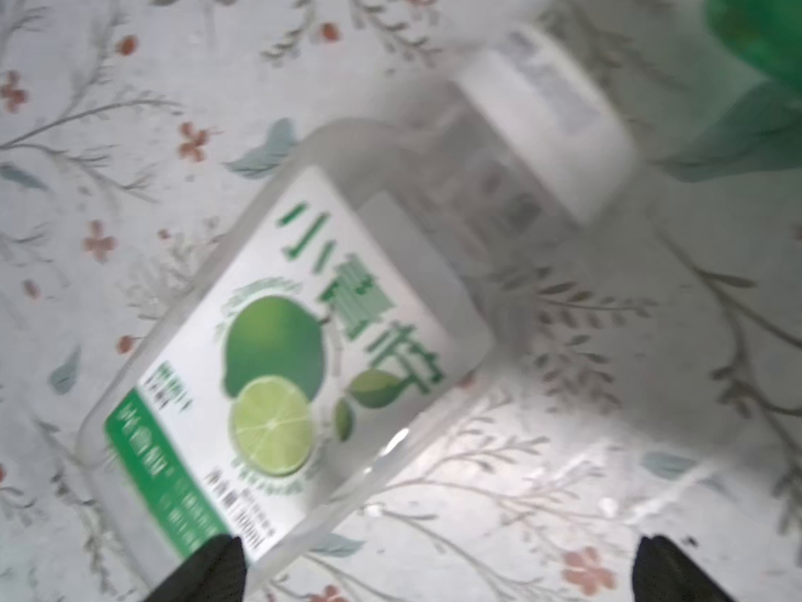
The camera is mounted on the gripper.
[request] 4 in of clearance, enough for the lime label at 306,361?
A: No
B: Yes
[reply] B
